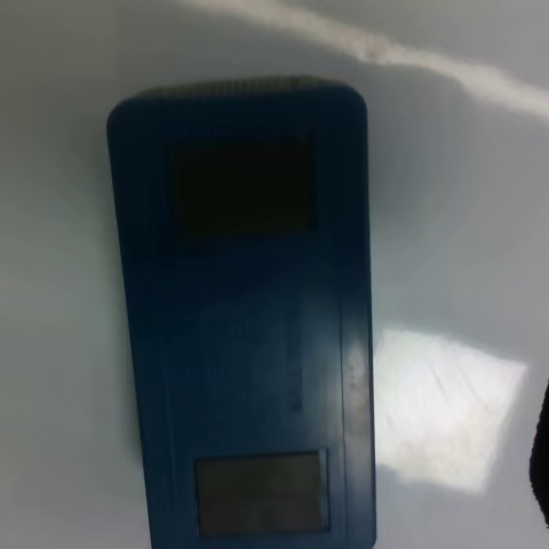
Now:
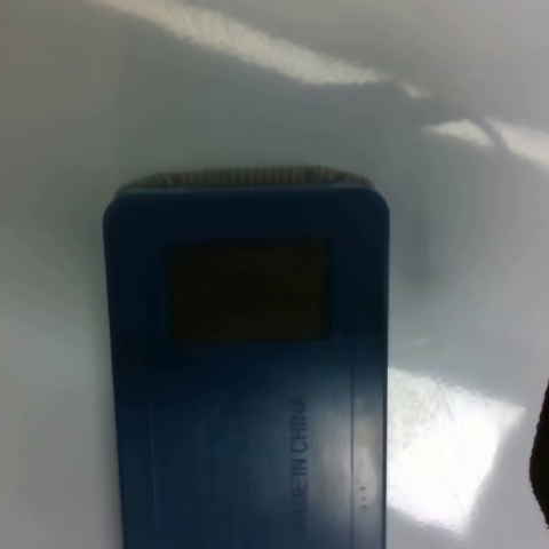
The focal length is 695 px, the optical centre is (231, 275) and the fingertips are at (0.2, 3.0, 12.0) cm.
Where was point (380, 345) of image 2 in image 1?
[362, 245]
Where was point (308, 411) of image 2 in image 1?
[300, 303]
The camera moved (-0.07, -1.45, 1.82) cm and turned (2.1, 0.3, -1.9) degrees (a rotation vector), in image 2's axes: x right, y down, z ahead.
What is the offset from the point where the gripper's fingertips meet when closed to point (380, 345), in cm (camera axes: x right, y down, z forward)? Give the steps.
Same point in image 1: (362, 245)
Lens distortion: small
Corrected for the turn = (362, 245) rotated by (-2.1, -0.3, 1.9) degrees = (359, 275)
Shift in y = 275 - 345 = -70 px
Pixels from centre = 275 - 275 = 0 px
Depth = (focal length × move down - pixels from centre × move ahead) / shift = (695 × (-1.45) - 0 × 1.82) / (-70) = (-1007.75 - 0) / (-70) = -1007.75 / (-70) = 14.4 cm
Right of the camera = (x - centre x) × depth / focal length = (380 - 231) × 14.4 / 695 = 3.1 cm
Down from the camera = (y - centre y) × depth / focal length = (345 - 275) × 14.4 / 695 = 1.5 cm
Offset = (right, down, depth) - fingertips = (3.1, 1.5, 14.4) - (0.2, 3.0, 12.0) = (2.9, -1.5, 2.4) cm
Between the fingers? no
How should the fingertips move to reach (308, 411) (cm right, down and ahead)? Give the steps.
Same point in image 1: (300, 303)
Lens distortion: small
Corrected for the turn = (300, 303) rotated by (-2.1, -0.3, 1.9) degrees = (295, 331)
Shift in y = 331 - 411 = -80 px
Pixels from centre = 331 - 275 = 56 px
Depth = (focal length × move down - pixels from centre × move ahead) / shift = (695 × (-1.45) - 56 × 1.82) / (-80) = (-1007.75 - 101.92) / (-80) = -1109.67 / (-80) = 13.9 cm
Right of the camera = (x - centre x) × depth / focal length = (308 - 231) × 13.9 / 695 = 1.5 cm
Down from the camera = (y - centre y) × depth / focal length = (411 - 275) × 13.9 / 695 = 2.7 cm
Offset = (right, down, depth) - fingertips = (1.5, 2.7, 13.9) - (0.2, 3.0, 12.0) = (1.3, -0.3, 1.9) cm
Between the fingers? no
